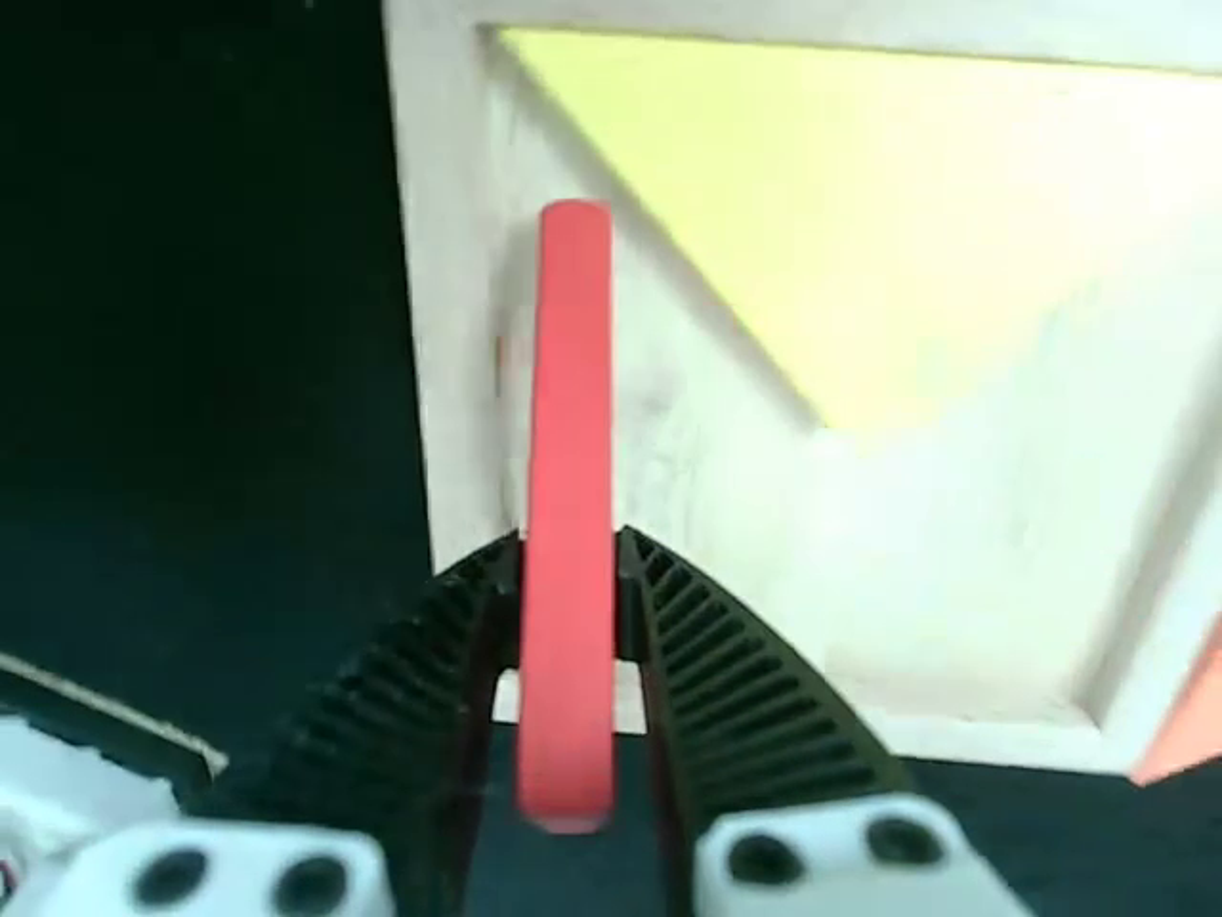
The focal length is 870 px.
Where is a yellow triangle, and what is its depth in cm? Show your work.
Pixel: (892, 211)
Opposite edges: (840, 424), (866, 52)
Size in the image = √((866 − 840)² + (424 − 52)²) = 373 px
True size ≈ 5.1 cm
Depth = focal length × true size ÷ size in the image = 870 × 5.1 ÷ 373 = 11.9 cm
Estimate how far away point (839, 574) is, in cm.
14.5
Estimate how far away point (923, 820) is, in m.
0.078
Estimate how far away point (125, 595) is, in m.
0.155
